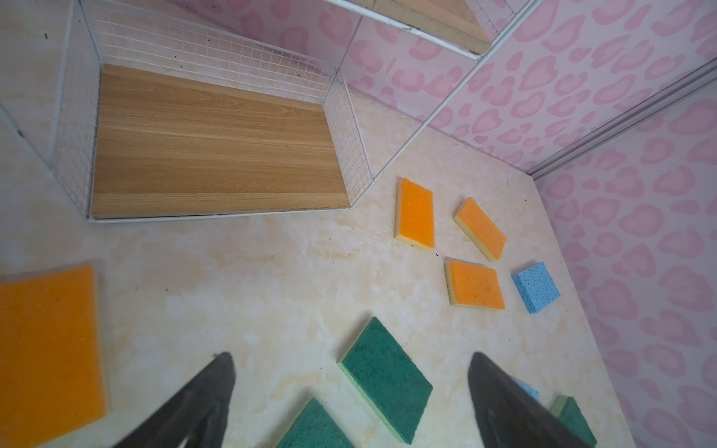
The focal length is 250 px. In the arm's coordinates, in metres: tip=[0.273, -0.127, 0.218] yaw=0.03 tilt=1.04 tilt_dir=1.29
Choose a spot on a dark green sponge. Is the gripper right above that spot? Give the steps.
Dark green sponge: at (314, 431)
Where the gripper would land: (251, 371)
Error right in the picture: about 0.067 m
Error up in the picture: about -0.050 m
Picture right, in the arm's axes = (cos(yaw), sin(yaw)) = (cos(0.03), sin(0.03)) = (1.000, 0.030)
Picture up, in the arm's axes = (-sin(yaw), cos(yaw)) = (-0.030, 1.000)
Move = error right * picture right + error up * picture up = 0.067 * (1.000, 0.030) + (-0.050) * (-0.030, 1.000) = (0.069, -0.048) m
Target = tip + move = (0.273, -0.127) + (0.069, -0.048) = (0.342, -0.175) m
Distance to move = sqrt(0.069^2 + (-0.048)^2) = 0.084 m
Lined up (within 0.02 m)? 0.084 >= 0.02, so no
